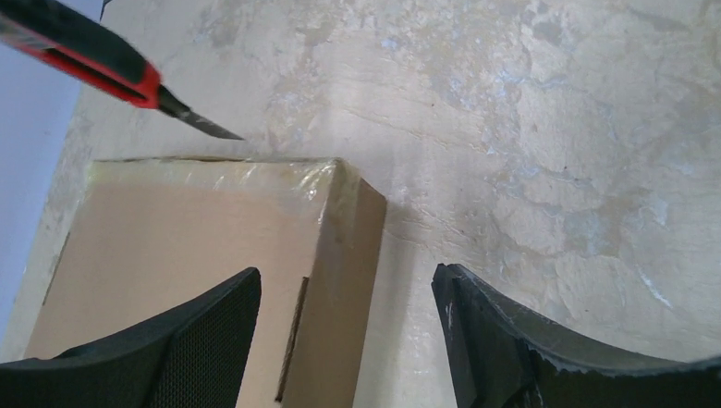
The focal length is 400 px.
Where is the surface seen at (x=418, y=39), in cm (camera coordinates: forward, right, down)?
(28.9, 4.2, -12.0)

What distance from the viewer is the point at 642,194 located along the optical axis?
189mm

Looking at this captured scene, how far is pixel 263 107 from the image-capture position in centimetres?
35.5

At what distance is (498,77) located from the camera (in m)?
0.247

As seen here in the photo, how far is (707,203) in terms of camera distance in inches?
6.86

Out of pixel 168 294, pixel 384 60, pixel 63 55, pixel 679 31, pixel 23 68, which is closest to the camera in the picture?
pixel 63 55

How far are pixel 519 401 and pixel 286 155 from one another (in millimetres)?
272

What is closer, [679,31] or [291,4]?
[679,31]

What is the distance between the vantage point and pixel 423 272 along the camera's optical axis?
0.235 meters

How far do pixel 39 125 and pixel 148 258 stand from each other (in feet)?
1.473

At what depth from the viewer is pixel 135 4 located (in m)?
0.566

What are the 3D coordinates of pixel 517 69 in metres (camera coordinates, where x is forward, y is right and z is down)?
(0.242, 0.097, -0.083)

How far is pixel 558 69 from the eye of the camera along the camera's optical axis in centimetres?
22.8

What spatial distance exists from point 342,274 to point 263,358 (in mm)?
59

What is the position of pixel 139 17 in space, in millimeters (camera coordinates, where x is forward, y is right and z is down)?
(548, -300, -253)

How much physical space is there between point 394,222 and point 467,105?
8.9 cm

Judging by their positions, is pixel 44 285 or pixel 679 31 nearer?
pixel 679 31

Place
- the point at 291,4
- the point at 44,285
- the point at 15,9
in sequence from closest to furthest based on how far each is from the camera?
the point at 15,9 → the point at 291,4 → the point at 44,285

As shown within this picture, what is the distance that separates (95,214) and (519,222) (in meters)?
0.315

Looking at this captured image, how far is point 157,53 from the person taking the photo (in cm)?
48.8

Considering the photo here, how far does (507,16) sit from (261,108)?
21.4cm

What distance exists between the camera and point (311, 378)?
0.202 m

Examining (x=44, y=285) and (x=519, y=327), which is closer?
(x=519, y=327)
